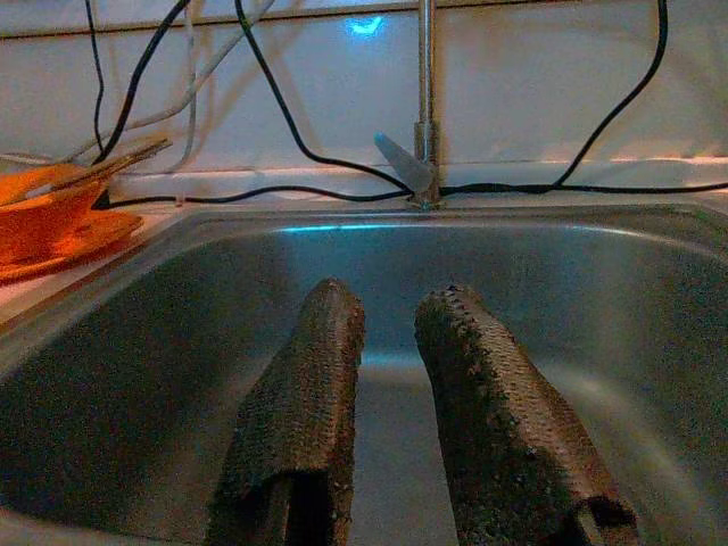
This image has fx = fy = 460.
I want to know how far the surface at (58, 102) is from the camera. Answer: Approximately 53.4 cm.
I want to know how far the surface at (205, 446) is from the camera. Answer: Approximately 40.5 cm.
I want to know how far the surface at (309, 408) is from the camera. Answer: Approximately 6.3 cm.
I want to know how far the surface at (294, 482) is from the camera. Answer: Approximately 5.7 cm.
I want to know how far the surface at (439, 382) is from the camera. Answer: Approximately 8.8 cm.
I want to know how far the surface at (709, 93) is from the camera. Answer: Approximately 46.2 cm.
